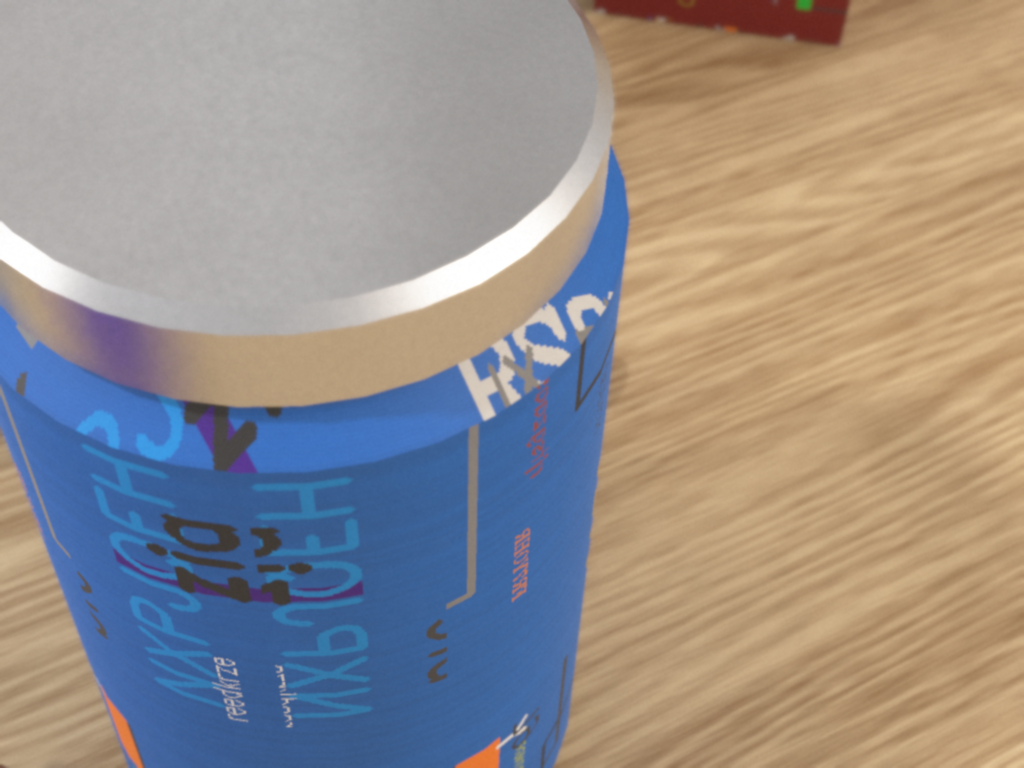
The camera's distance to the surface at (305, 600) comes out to 17.8 centimetres.
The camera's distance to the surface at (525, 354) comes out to 16.6 centimetres.
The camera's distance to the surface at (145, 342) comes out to 15.0 centimetres.
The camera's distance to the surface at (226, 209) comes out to 15.5 centimetres.
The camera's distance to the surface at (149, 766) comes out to 23.5 centimetres.
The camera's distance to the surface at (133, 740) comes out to 23.2 centimetres.
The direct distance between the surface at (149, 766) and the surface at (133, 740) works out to 0.6 centimetres.
